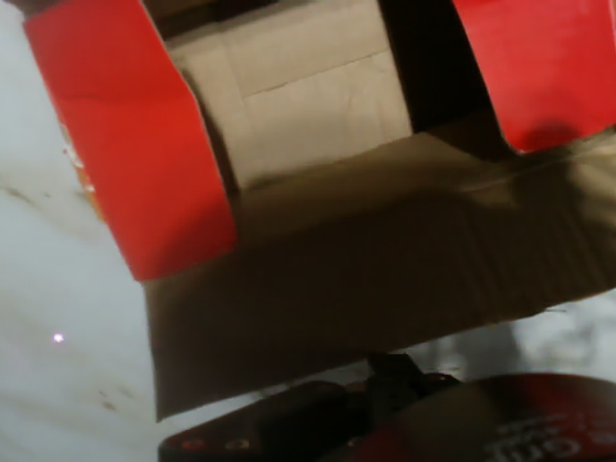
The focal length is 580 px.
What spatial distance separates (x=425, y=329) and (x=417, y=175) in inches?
3.28

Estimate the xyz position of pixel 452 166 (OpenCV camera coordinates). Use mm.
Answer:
(68, -30, 275)

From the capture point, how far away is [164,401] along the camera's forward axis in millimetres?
228

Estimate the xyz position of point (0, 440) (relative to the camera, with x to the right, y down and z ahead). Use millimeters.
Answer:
(-229, 156, 428)

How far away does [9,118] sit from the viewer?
1.205ft

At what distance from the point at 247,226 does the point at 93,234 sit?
0.548 ft

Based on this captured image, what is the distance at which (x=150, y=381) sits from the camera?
1.389 feet

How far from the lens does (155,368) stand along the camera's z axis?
237mm

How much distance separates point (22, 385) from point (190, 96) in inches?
12.03

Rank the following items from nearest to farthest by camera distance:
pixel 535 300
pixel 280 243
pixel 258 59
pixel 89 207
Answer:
pixel 535 300 < pixel 280 243 < pixel 258 59 < pixel 89 207

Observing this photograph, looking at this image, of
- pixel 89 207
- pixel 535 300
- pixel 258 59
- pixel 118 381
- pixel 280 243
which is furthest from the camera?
pixel 118 381

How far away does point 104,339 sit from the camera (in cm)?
41.2

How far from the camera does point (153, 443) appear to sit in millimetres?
438

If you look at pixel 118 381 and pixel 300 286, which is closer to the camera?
pixel 300 286

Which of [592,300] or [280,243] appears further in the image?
[592,300]

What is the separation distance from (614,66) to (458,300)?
11.3 centimetres

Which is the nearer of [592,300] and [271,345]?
[271,345]

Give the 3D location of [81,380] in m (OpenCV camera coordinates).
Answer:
(-0.165, 0.109, 0.419)

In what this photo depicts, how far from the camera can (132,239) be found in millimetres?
241

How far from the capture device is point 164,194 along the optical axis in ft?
0.76

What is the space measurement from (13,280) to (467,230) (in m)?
0.31

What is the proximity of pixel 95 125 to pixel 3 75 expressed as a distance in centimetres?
17.8

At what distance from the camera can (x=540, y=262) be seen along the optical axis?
233mm
